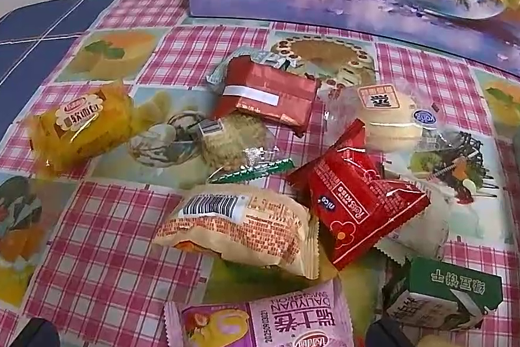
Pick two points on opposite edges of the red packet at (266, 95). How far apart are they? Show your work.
Actual size: about 7.1 cm
Endpoints: (224, 85), (312, 107)
Size in the image = sqrt((312 - 224)^2 + (107 - 85)^2) = 91 px
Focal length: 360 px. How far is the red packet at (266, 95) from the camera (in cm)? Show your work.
Depth = focal length * actual size / size in the image = 360 * 7.1 / 91 = 28.1 cm
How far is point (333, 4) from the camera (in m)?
0.346
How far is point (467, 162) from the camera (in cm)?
25.3
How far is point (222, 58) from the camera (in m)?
0.355
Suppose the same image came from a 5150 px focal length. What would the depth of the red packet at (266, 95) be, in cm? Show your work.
Depth = focal length * actual size / size in the image = 5150 * 7.1 / 91 = 401.8 cm
